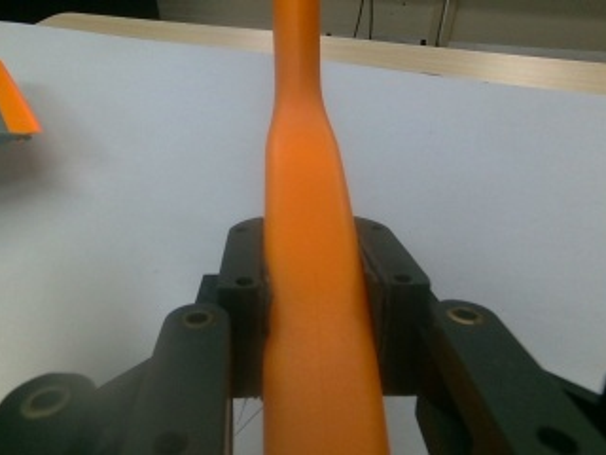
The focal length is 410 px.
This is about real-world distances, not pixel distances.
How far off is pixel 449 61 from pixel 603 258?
25.6cm

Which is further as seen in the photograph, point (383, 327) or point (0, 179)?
point (0, 179)

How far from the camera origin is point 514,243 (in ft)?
0.725

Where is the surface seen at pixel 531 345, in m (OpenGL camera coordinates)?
(0.096, -0.050, -0.181)

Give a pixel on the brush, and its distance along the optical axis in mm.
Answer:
[313,190], 110 mm

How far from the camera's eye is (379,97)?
326 millimetres

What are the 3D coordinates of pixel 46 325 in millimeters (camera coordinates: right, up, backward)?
(-126, -48, -191)

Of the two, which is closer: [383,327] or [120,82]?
[383,327]

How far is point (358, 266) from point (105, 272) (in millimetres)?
170

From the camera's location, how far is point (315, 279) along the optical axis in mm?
88

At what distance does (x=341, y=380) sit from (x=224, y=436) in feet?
0.105

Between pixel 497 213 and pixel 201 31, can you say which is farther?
pixel 201 31

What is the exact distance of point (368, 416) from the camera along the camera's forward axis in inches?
2.80

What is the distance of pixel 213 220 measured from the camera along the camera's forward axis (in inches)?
9.35

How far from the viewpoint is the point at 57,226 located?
9.36 inches

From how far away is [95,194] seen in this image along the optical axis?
258mm

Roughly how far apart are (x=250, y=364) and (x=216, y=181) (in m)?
0.198

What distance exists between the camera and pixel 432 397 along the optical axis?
73 mm
